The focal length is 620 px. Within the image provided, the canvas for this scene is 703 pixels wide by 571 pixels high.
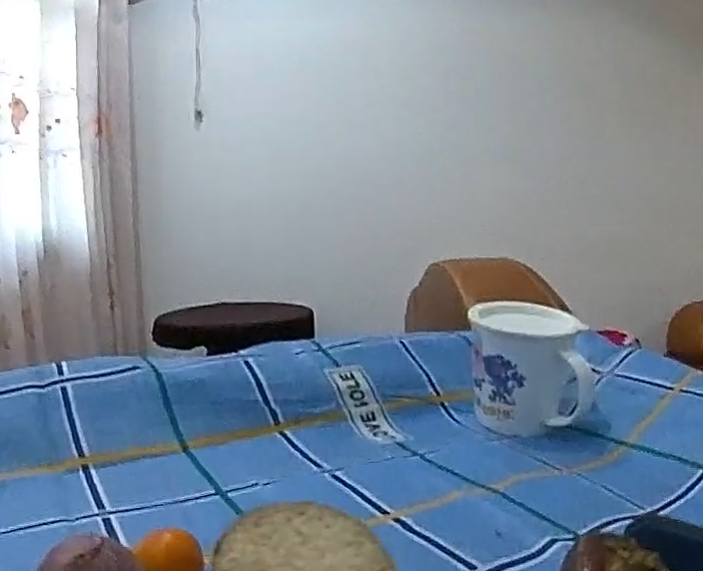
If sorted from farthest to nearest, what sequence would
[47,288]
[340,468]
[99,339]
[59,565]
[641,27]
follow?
1. [641,27]
2. [99,339]
3. [47,288]
4. [340,468]
5. [59,565]

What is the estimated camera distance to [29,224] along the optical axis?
5.949 feet

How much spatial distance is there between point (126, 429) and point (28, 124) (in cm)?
175.8

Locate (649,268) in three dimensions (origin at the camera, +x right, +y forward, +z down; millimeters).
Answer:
(1371, 2616, -146)

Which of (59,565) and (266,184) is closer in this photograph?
(59,565)

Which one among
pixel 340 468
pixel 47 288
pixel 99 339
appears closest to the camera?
pixel 340 468

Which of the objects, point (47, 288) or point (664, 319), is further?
point (664, 319)

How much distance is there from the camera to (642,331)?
2.639 meters

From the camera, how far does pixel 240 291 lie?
266.6 centimetres

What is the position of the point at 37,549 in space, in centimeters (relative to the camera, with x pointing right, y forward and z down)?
(-17.6, 28.5, 14.0)

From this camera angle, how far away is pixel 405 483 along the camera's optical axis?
0.387 meters

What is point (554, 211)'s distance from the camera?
102.95 inches

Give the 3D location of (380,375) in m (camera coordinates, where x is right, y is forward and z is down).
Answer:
(0.025, 0.537, 0.079)

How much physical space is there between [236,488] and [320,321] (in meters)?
2.294

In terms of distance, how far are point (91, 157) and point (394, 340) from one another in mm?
1988

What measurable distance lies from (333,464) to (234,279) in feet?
7.555

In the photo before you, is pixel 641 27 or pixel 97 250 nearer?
pixel 97 250

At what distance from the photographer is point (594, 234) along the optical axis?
261.7 centimetres

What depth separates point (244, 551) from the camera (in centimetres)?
10.2

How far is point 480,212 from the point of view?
103.41 inches

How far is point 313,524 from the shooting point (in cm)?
11.1

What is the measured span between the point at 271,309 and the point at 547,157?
137.2cm

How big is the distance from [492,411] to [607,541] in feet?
1.196
